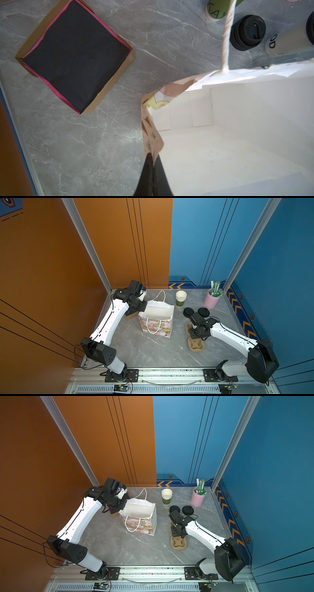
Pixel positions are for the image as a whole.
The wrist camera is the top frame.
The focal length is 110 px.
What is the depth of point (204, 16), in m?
0.35
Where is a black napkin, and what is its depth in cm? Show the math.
Location: (76, 56)
Edge pixels: (51, 84), (104, 26)
Apparent size = sqrt((104 - 51)^2 + (84 - 26)^2) = 79 px
True size ≈ 19.3 cm
Depth = focal length * true size / apparent size = 110 * 19.3 / 79 = 26.9 cm
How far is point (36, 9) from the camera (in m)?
0.32
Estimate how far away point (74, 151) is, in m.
0.33
